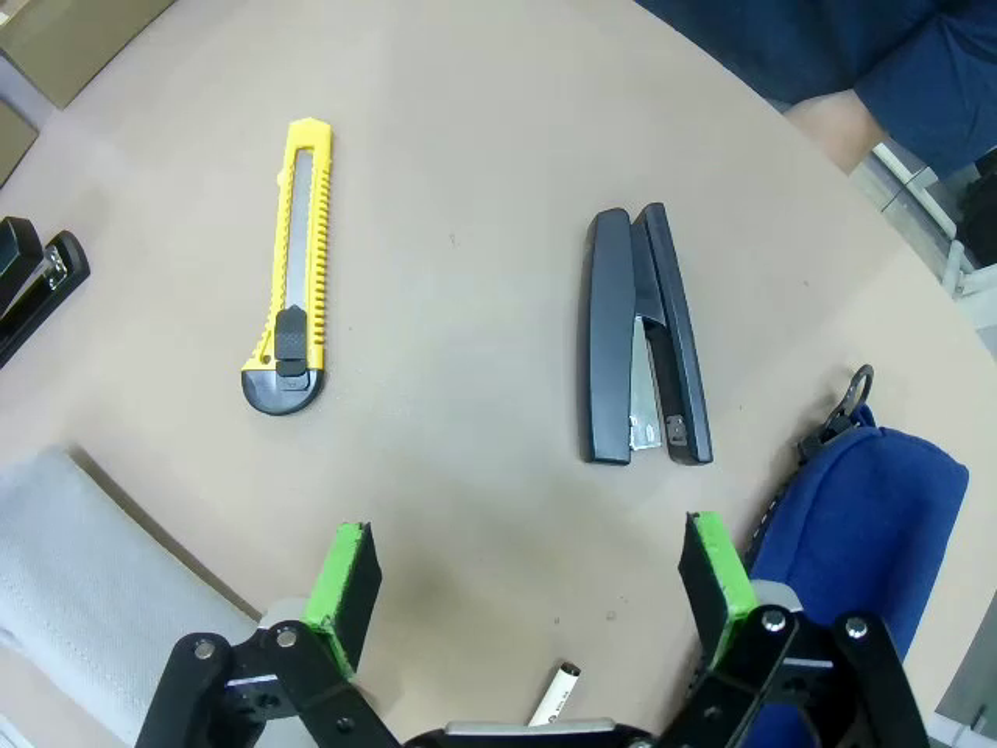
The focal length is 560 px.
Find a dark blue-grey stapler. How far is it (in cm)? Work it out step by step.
Location: (642, 342)
Edges: (619, 209), (649, 445)
Size in pixels = √((649 − 619)² + (445 − 209)²) = 238 px
Physical size ≈ 10.6 cm
Distance = focal length × physical size ÷ size in pixels = 560 × 10.6 ÷ 238 = 24.9 cm
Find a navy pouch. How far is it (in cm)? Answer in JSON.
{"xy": [857, 516], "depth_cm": 22.6}
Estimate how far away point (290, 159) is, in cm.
24.7
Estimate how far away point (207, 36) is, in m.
0.257
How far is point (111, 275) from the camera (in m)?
0.235
